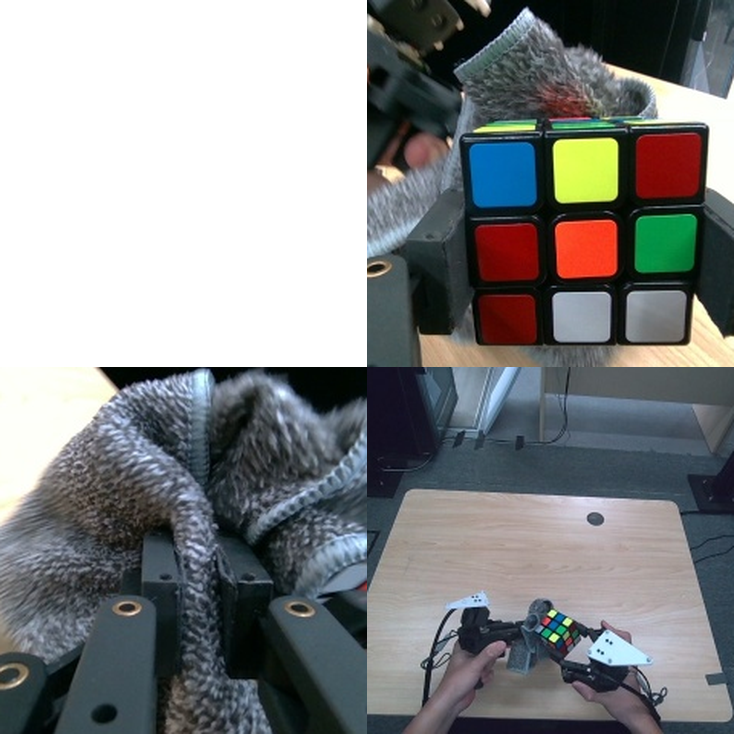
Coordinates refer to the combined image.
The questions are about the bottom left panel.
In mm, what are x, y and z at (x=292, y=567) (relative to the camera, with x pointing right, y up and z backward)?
(27, -4, -92)

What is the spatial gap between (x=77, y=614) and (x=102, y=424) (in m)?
0.06

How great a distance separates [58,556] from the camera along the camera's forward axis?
0.11m

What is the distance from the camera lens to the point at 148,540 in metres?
0.10

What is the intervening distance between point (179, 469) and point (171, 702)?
2.42 inches

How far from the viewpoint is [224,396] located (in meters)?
0.10

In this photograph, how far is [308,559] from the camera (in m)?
0.09

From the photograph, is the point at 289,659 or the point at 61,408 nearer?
the point at 289,659

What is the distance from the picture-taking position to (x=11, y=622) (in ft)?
0.39

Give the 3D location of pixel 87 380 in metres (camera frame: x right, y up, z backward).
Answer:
(-0.128, 0.226, -0.452)

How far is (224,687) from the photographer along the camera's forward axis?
8.4 cm

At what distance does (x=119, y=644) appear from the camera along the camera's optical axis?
0.06 m

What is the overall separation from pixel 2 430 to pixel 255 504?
0.828 feet

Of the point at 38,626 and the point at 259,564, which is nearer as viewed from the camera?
the point at 259,564

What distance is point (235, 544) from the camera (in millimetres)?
97

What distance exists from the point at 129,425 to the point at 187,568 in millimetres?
48

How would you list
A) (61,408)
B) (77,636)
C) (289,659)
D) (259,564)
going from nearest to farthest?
(289,659)
(259,564)
(77,636)
(61,408)
